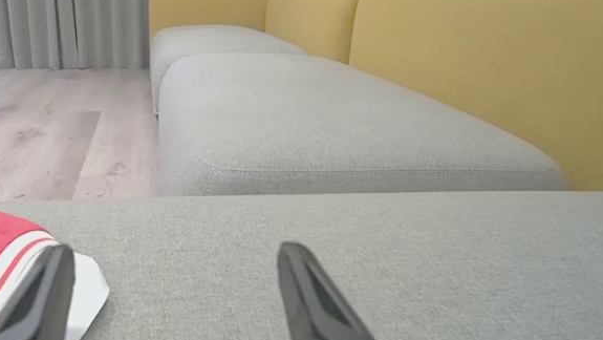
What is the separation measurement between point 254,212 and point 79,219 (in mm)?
148

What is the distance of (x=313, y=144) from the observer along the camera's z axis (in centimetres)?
75.7

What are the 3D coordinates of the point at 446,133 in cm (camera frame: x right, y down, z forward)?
(21.1, -5.2, 85.5)

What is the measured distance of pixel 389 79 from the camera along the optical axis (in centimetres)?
150.3

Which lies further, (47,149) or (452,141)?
(47,149)

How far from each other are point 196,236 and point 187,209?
0.219ft

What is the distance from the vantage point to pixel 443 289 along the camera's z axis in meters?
0.340

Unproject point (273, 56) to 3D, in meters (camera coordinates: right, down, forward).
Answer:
(-0.087, -0.328, 1.539)

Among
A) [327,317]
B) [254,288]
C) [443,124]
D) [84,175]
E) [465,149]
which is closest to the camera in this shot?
[327,317]

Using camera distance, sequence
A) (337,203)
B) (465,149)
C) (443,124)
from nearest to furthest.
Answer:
(337,203), (465,149), (443,124)

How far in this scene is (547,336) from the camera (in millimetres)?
306

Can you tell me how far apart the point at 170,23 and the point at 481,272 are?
9.469ft

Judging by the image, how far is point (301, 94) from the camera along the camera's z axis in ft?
3.272

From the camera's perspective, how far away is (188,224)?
15.75 inches

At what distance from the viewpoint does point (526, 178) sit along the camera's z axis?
80.1 centimetres

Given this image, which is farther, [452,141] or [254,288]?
[452,141]

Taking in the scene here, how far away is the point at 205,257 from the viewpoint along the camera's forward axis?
34.5 centimetres

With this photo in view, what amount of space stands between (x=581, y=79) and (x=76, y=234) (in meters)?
0.818

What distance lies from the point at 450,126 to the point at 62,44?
10.661ft

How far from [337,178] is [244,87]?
43.9cm

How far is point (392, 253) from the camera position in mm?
377

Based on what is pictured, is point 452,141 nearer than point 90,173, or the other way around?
point 452,141

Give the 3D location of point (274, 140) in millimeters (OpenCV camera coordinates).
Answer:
(-41, -43, 751)
